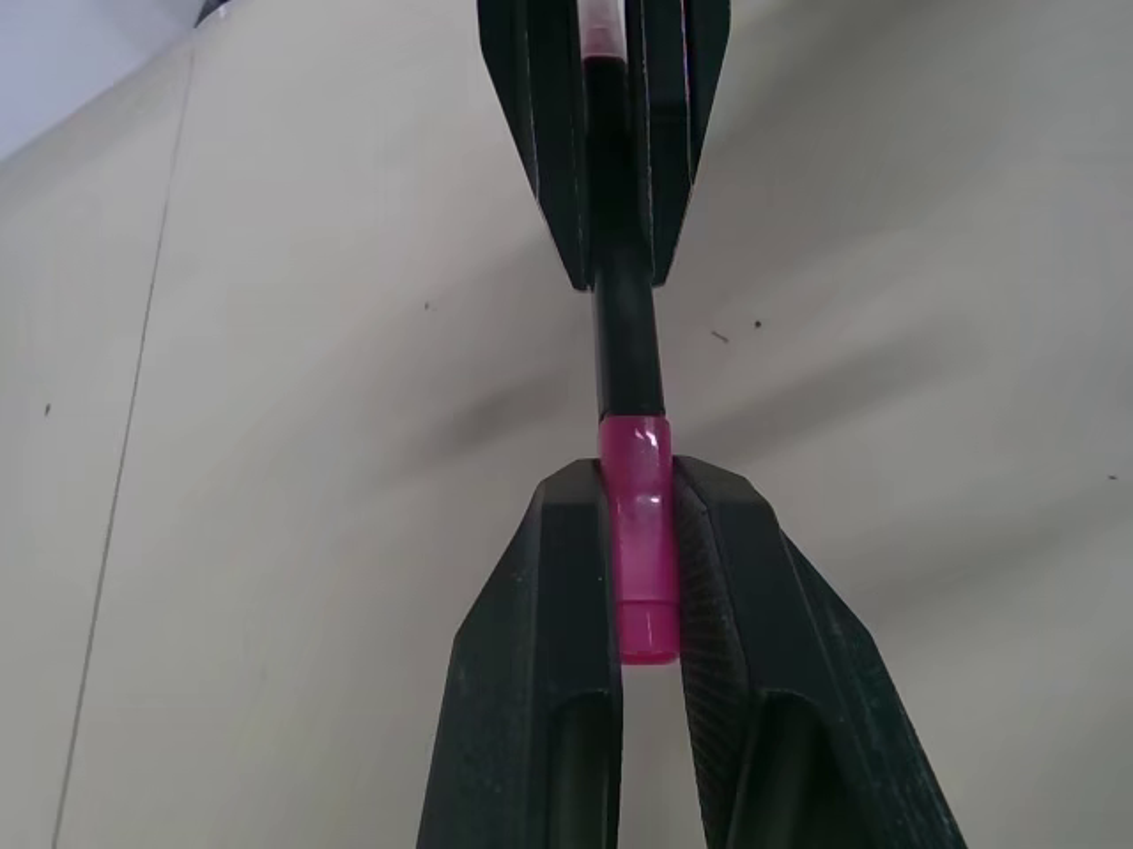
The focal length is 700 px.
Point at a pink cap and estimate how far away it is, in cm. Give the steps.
Pixel: (634, 441)
Edges: (634, 416), (646, 664)
Size in pixels = sqrt((646 - 634)^2 + (664 - 416)^2) = 248 px
Real size: about 3.3 cm
Distance from the camera = focal length * real size / size in pixels = 700 * 3.3 / 248 = 9.3 cm
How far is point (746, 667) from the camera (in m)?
0.061
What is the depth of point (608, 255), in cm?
10.2
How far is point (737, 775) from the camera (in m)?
0.063
